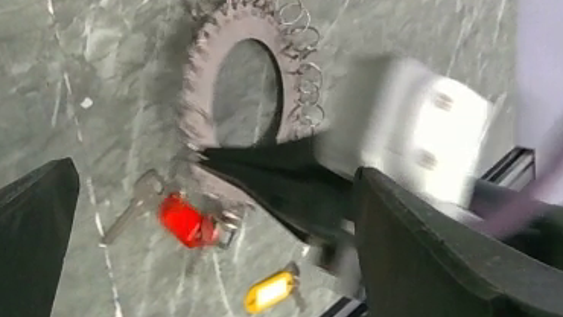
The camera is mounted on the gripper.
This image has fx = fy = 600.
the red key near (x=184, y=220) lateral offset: 2.7 cm to the left
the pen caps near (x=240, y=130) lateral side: No pen caps visible
